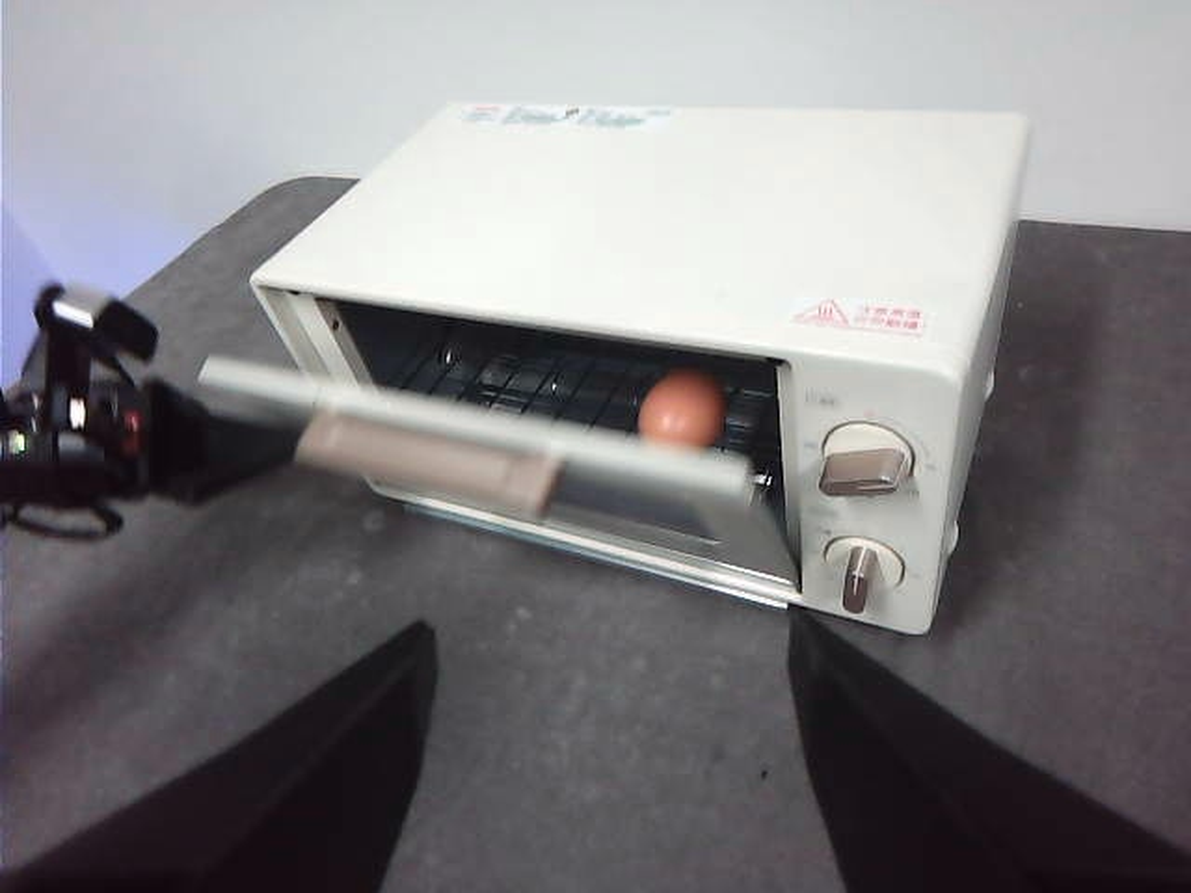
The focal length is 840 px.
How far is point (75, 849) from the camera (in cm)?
6.9
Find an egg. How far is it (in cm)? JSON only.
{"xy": [682, 402], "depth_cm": 45.8}
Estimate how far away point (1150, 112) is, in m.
0.602
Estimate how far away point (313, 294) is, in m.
0.431
